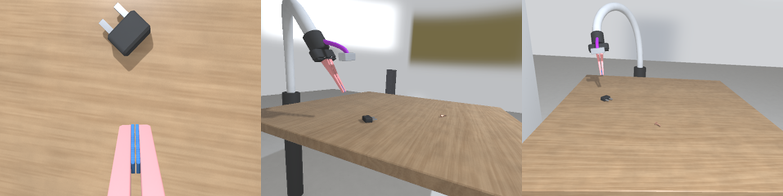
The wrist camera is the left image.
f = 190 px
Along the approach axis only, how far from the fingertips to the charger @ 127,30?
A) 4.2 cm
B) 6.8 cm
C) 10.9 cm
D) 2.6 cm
C)
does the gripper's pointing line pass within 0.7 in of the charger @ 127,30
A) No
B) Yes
A)
